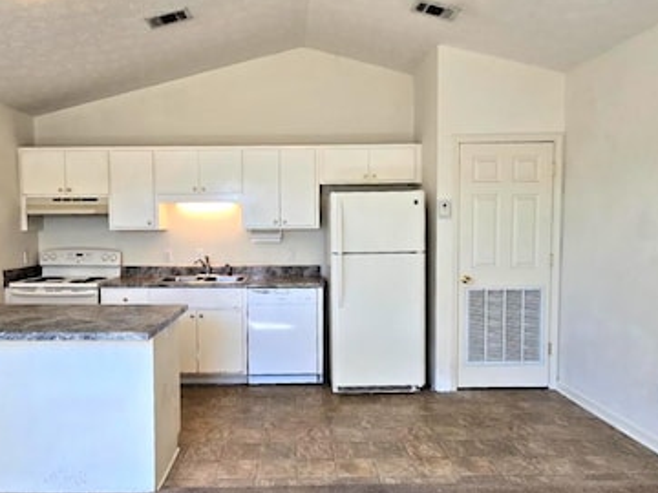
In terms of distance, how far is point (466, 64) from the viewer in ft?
13.8

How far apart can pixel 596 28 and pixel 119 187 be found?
361 centimetres

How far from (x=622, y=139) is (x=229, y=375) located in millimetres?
3253

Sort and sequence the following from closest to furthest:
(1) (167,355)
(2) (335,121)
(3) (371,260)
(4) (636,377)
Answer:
(1) (167,355)
(4) (636,377)
(3) (371,260)
(2) (335,121)

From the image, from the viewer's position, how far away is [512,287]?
14.3ft

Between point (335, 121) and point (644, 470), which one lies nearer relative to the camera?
point (644, 470)

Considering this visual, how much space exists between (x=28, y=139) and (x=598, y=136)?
4.52 m

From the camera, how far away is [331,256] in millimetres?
4249

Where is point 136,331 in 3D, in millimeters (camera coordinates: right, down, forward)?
(-879, 387, 2444)

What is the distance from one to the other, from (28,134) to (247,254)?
219 centimetres

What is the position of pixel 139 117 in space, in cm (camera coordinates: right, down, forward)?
(-171, -116, 487)

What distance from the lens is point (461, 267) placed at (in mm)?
4303

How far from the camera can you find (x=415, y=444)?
3287 millimetres

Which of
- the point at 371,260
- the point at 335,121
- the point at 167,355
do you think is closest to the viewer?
the point at 167,355

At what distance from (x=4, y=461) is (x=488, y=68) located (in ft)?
13.1

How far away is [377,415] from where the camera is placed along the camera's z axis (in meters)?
3.80

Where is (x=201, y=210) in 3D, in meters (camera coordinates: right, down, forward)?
(-1.16, -0.32, 4.92)

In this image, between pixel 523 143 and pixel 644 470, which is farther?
pixel 523 143

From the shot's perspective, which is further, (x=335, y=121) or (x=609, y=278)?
(x=335, y=121)

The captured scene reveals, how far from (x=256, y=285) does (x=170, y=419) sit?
163 cm

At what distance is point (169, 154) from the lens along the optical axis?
453cm

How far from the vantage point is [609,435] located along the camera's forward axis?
346 cm

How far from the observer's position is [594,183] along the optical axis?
387 cm
